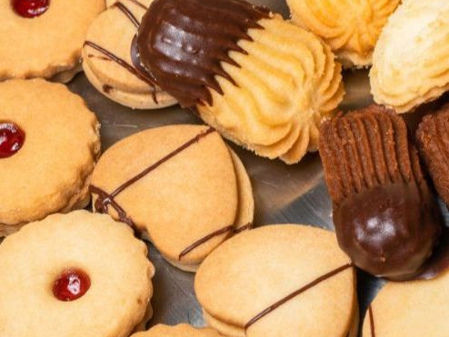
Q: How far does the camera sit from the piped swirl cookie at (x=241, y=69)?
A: 54.1 cm
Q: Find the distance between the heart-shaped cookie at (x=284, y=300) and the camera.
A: 52.0 cm
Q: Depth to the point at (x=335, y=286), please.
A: 51.9 cm
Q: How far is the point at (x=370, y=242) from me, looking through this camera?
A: 50.5 cm
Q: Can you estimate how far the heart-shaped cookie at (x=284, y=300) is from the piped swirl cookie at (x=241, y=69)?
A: 6.7 cm
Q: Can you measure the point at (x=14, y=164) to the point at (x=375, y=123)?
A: 10.7 cm
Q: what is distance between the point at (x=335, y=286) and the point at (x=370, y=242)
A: 2.0 cm
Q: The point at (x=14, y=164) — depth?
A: 56.3 cm
